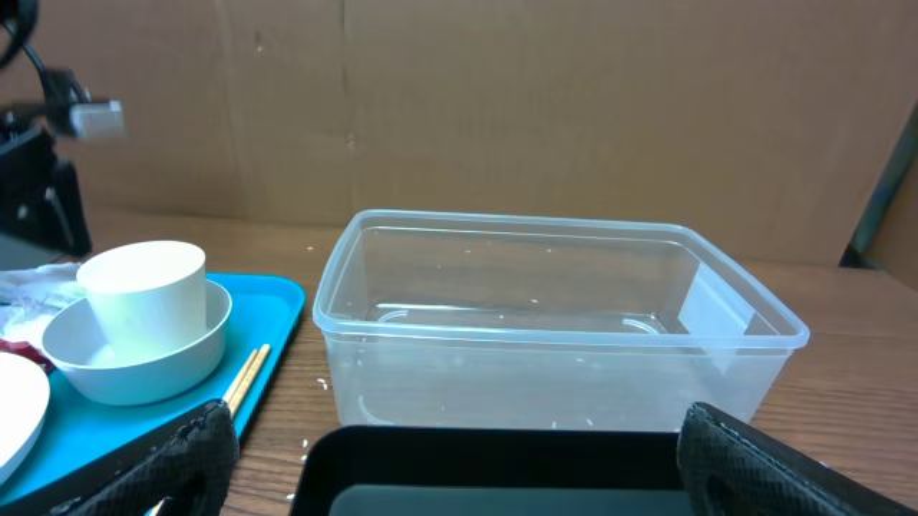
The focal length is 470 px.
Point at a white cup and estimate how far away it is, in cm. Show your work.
Position in the image: (141, 280)
Opposite edges: (133, 244), (169, 351)
Size in the image = √((169 - 133)² + (351 - 244)²) = 113 px
Actual size ≈ 8.8 cm
Depth = focal length × actual size / size in the image = 470 × 8.8 / 113 = 36.6 cm
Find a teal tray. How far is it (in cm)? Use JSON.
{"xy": [88, 429], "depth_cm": 30.6}
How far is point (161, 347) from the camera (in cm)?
33.4
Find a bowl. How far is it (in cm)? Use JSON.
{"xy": [116, 380], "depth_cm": 31.0}
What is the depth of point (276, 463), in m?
0.295
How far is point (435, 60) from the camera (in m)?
0.537
